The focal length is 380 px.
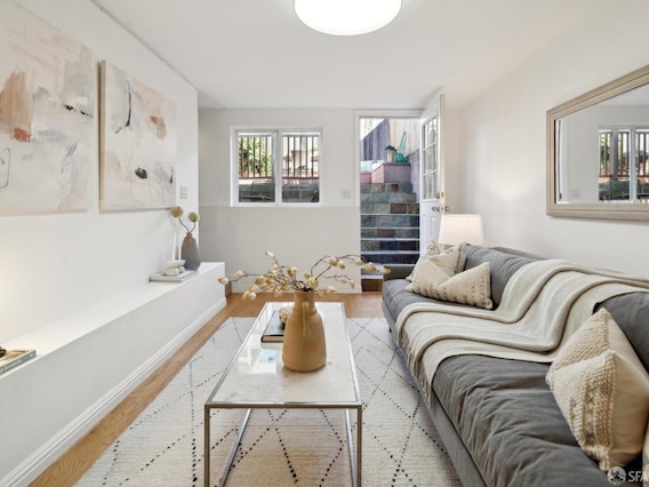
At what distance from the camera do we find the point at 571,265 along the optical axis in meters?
2.06

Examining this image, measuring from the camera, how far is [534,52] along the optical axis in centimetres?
312

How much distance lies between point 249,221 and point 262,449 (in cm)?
368

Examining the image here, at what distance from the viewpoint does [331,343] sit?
1.93 metres

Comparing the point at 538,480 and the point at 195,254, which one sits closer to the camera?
the point at 538,480

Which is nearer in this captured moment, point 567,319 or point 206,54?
point 567,319

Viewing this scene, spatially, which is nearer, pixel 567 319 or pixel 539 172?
pixel 567 319

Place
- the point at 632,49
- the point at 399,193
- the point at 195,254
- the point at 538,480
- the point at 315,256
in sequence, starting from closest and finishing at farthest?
the point at 538,480 < the point at 632,49 < the point at 195,254 < the point at 315,256 < the point at 399,193

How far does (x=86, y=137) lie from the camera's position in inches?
89.6

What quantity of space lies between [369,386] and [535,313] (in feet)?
3.32

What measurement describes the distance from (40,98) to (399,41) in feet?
7.91

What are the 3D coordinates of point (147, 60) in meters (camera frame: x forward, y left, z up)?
(3.07, 1.42, 1.47)

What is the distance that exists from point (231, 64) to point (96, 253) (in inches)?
80.9

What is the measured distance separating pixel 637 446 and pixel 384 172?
20.7 ft

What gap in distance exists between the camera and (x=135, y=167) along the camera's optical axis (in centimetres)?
282

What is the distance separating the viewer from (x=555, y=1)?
2399 millimetres

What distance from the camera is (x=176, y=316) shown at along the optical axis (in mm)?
3000

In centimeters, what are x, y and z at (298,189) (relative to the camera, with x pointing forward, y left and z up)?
(531, 36, 75)

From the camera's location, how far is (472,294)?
8.48 ft

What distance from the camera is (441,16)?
2.59 meters

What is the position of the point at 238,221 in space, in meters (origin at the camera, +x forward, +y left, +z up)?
(5.12, 1.15, 0.30)

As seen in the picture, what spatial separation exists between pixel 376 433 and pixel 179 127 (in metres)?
3.26

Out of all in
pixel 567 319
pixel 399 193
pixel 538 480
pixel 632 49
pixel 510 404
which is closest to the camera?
pixel 538 480
